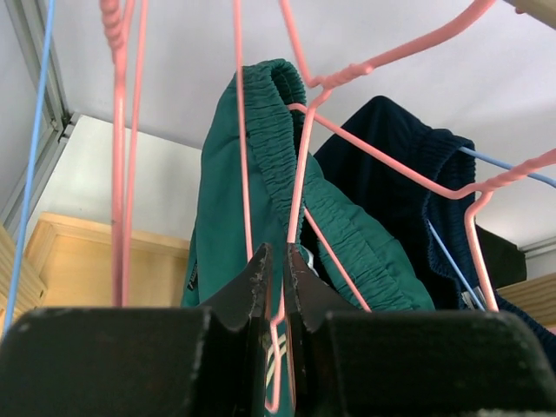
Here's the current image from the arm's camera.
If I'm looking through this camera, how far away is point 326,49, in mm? 456 mm.
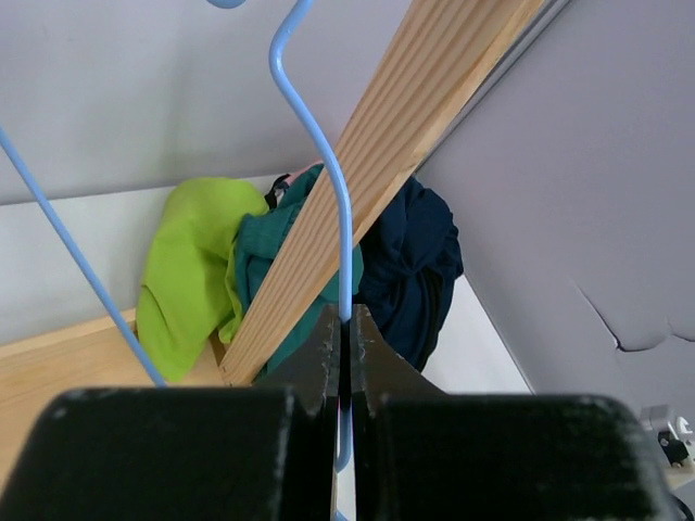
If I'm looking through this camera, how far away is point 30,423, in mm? 453 mm.
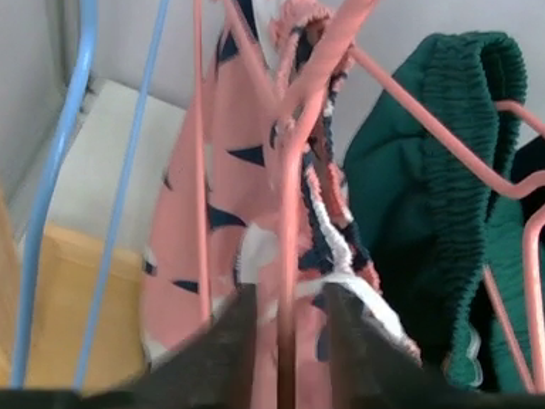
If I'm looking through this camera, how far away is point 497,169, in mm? 275 mm.
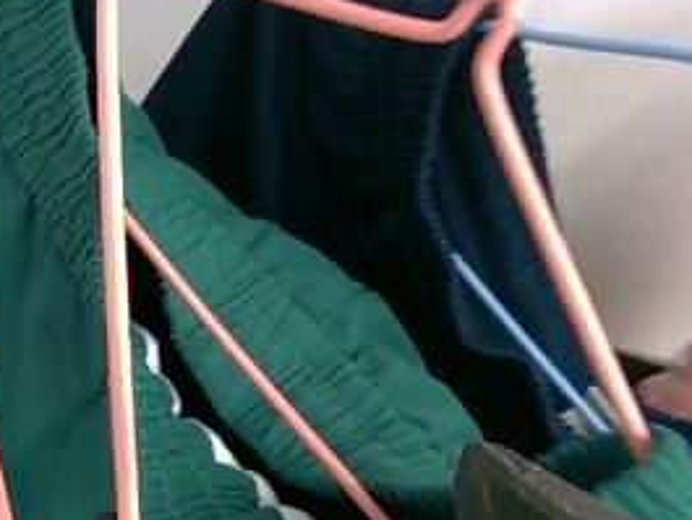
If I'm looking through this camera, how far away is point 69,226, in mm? 300 mm.
